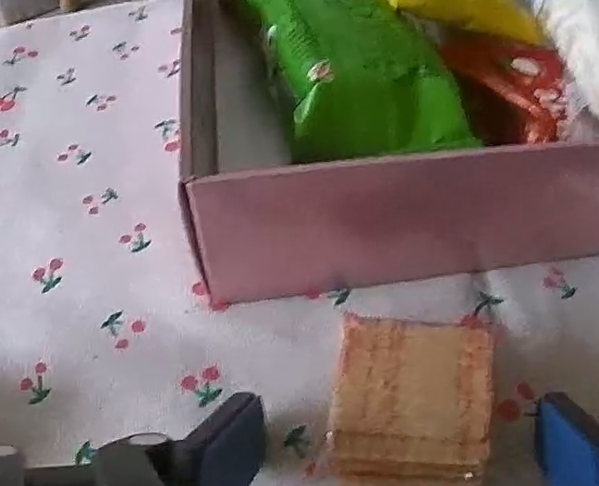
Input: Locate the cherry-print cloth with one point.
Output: (36,193)
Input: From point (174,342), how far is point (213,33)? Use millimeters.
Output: Approximately 159 millimeters.
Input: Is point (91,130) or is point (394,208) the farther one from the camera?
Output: Point (91,130).
